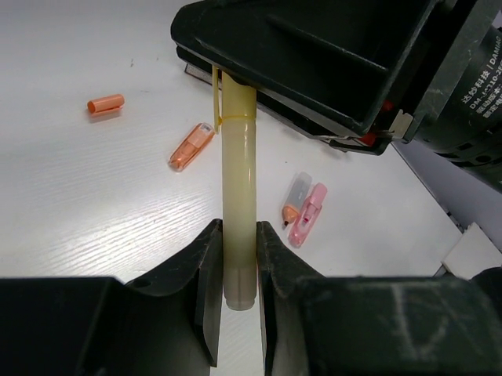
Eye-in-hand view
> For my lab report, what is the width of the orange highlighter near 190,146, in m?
I'd say 0.025 meters.
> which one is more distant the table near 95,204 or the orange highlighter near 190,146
The orange highlighter.
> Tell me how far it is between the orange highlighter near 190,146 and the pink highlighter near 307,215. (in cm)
My estimate is 18.5 centimeters.
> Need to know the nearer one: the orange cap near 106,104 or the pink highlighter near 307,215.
The orange cap is closest.
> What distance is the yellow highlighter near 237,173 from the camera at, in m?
It's about 0.126 meters away.
